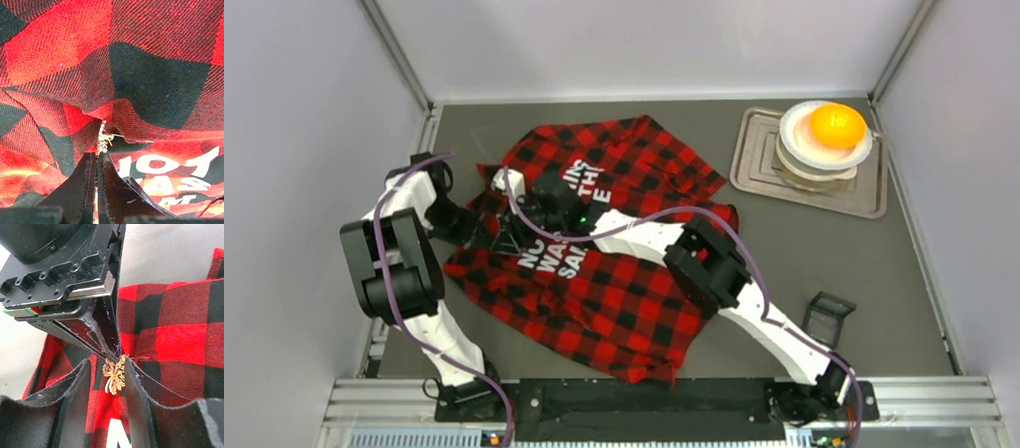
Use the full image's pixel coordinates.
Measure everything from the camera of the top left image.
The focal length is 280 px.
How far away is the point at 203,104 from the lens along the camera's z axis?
109 millimetres

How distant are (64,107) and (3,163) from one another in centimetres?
6.6

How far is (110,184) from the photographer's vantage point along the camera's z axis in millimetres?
97

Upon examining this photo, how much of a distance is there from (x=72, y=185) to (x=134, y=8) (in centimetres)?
6.2

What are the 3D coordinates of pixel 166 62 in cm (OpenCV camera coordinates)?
(1.9, -1.7, 10.1)

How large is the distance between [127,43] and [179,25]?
0.058ft

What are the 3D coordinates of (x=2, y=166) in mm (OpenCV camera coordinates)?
(-70, 35, 177)

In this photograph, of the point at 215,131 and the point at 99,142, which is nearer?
the point at 215,131

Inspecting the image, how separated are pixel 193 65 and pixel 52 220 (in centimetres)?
8.1

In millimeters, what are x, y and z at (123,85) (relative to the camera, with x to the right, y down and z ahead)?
(4, -11, 115)

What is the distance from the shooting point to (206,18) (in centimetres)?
9.3

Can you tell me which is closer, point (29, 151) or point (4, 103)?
point (4, 103)

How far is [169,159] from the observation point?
221 millimetres

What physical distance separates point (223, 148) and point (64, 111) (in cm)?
13.4

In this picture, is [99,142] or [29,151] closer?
[99,142]

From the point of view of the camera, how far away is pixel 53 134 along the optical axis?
160mm

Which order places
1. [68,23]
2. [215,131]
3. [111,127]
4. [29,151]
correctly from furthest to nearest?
[29,151] → [111,127] → [215,131] → [68,23]

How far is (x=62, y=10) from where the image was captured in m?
0.089

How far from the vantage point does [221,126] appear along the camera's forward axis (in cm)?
11.9

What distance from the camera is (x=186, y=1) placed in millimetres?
92

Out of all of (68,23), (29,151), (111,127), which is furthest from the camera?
(29,151)

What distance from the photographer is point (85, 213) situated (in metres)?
0.071
